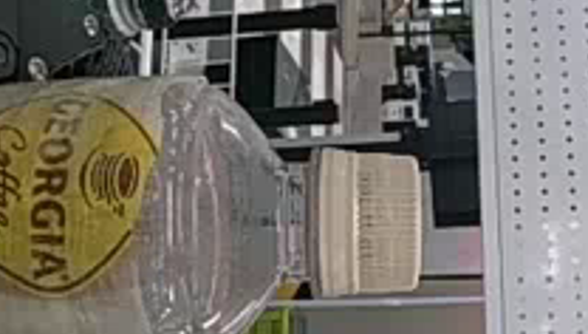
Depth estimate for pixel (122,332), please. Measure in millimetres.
around 104 mm
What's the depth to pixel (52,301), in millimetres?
around 102 mm
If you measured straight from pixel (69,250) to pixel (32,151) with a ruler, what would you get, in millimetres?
around 17 mm
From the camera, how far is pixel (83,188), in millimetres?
around 100 mm
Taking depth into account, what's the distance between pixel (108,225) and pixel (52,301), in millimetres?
around 17 mm
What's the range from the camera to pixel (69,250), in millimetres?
around 100 mm
